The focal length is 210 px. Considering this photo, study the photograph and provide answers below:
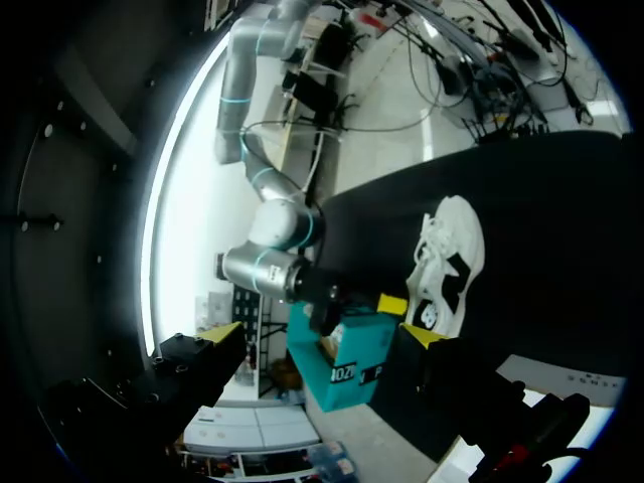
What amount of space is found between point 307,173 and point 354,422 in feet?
12.032

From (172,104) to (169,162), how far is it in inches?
38.89

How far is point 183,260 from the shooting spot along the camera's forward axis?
2.687 meters

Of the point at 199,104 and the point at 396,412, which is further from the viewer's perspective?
the point at 199,104

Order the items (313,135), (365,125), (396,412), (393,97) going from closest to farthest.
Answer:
(396,412) < (393,97) < (365,125) < (313,135)

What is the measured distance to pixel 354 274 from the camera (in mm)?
704

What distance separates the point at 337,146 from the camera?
9.343 feet

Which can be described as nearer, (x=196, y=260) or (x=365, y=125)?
(x=365, y=125)

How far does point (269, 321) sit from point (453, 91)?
11.965 ft

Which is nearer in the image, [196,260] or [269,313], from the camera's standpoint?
[196,260]

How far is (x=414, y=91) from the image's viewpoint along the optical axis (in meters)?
1.442

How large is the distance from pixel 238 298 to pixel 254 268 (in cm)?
264.1

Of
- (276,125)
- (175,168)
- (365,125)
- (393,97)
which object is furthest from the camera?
(276,125)

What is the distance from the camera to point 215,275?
2.672m

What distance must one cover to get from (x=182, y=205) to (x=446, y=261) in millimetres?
3312

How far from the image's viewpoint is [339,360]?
0.433m

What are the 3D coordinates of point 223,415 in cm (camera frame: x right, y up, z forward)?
(-144.5, -246.9, 213.6)

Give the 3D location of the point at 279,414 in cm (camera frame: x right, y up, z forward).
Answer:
(-65.8, -255.6, 246.4)

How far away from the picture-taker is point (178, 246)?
2.644 meters

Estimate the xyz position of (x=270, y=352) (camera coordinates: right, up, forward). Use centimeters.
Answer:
(-89.8, -182.2, 327.0)

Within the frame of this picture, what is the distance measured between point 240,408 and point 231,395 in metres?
0.248

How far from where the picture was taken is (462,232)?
312mm

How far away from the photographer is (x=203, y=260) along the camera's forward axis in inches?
110.61
